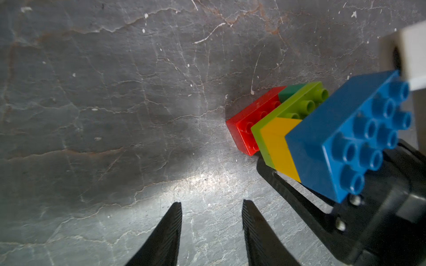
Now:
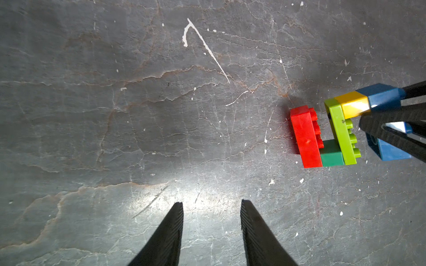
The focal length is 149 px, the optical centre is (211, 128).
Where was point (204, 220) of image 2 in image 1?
[179, 192]
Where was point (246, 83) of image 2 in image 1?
[222, 12]
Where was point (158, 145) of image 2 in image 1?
[100, 98]
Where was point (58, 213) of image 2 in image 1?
out of view
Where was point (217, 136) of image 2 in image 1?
[187, 85]
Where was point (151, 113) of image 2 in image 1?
[81, 50]
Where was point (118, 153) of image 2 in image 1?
[37, 109]
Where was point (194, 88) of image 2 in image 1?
[145, 15]
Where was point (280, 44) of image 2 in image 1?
out of view
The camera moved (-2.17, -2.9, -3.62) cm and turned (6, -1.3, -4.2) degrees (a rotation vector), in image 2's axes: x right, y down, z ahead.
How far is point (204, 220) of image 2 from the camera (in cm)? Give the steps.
In image 1: (179, 192)
Lens distortion: small, but non-square pixels can throw off triangulation
Depth by eye ≈ 16.0 cm
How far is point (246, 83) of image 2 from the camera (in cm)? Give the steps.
In image 1: (222, 12)
Lens distortion: small, but non-square pixels can throw off triangulation
Depth by eye ≈ 16.9 cm
